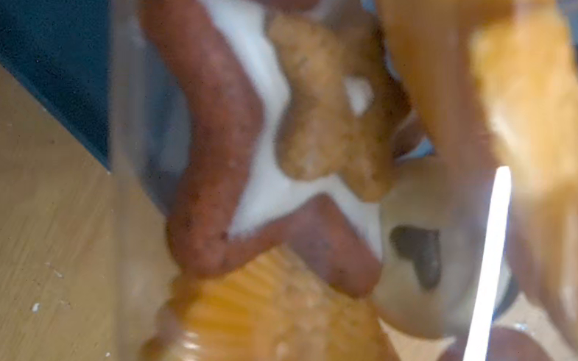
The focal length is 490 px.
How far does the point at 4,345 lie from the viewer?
0.734 ft

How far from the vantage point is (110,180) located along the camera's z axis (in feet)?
0.612

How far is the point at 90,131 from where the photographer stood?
6.93 inches

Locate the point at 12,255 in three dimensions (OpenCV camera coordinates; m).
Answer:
(-0.103, 0.027, 0.206)

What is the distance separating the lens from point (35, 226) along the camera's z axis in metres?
0.200

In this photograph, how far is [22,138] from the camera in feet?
0.614

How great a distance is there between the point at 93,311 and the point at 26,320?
0.029 meters

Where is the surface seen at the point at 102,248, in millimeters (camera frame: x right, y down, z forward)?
(-68, 24, 198)

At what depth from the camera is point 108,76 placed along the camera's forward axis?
0.558 feet

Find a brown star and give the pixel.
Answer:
[216, 111]

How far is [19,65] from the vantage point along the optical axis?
172mm

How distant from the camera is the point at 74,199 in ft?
0.631
